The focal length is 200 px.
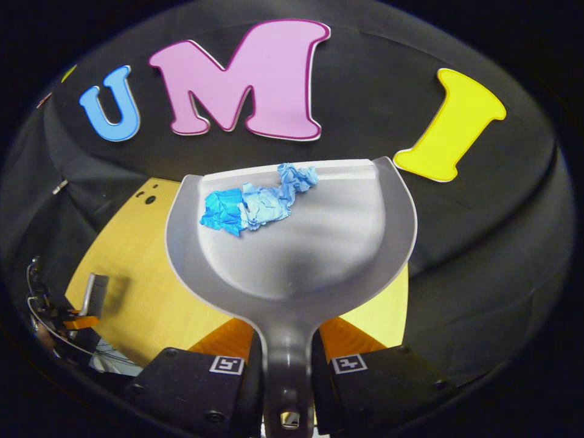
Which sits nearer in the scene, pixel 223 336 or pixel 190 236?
pixel 223 336

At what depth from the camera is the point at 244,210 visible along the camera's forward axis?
182mm

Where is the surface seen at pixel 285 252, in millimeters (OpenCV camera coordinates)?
(-5, 33, 169)

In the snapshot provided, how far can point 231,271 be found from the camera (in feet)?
0.525

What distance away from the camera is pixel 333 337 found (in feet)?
0.294

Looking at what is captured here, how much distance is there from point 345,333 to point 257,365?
5.6 cm

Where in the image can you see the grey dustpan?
(299, 250)

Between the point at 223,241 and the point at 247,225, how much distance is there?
0.029 m

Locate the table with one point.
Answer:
(135, 286)

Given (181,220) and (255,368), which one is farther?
(181,220)

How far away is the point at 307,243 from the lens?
17.2cm

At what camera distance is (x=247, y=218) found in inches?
7.06

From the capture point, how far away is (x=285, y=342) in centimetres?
9.1

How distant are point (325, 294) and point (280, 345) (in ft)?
0.202

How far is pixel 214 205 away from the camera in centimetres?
18.4

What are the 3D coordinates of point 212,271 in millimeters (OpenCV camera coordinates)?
(-70, 53, 156)

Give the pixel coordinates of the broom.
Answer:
[98, 289]

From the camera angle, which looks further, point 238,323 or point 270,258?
point 270,258

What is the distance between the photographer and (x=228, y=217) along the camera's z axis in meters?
0.180
